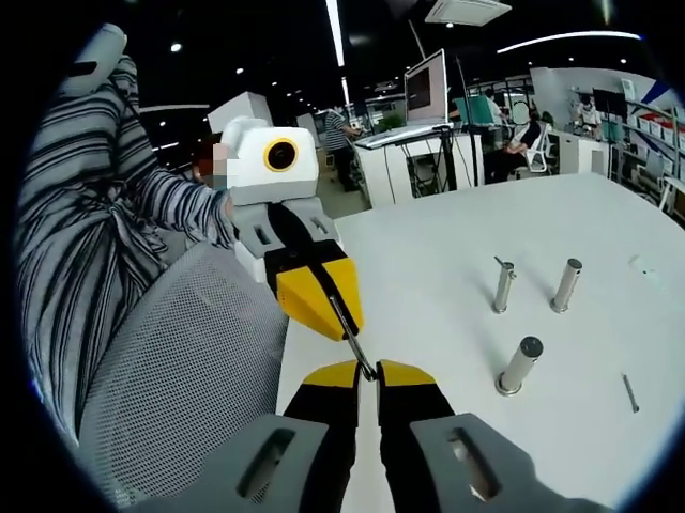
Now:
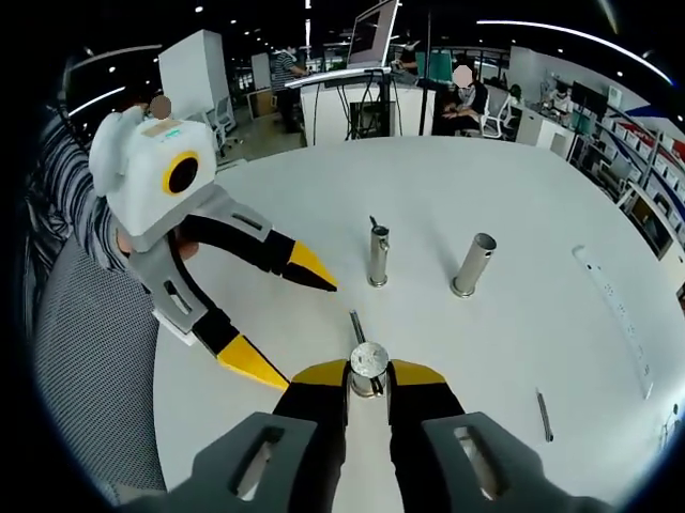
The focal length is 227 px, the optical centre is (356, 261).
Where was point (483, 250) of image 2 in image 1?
[575, 270]
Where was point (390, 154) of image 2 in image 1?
[471, 205]
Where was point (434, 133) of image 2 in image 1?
[487, 179]
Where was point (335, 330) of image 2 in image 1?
[475, 350]
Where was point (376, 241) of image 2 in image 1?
[505, 274]
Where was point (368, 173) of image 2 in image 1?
[461, 224]
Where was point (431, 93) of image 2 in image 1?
[478, 138]
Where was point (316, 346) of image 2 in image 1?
[461, 365]
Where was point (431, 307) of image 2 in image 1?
[540, 323]
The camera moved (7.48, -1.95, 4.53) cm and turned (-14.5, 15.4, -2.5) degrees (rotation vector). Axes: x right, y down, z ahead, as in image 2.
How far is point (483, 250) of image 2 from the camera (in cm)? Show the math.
In image 1: (575, 270)
Lens distortion: too large to triangulate
Depth by eye ≈ 15.4 cm
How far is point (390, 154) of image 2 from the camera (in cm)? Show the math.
In image 1: (471, 205)
Lens distortion: too large to triangulate
Depth by eye ≈ 41.4 cm
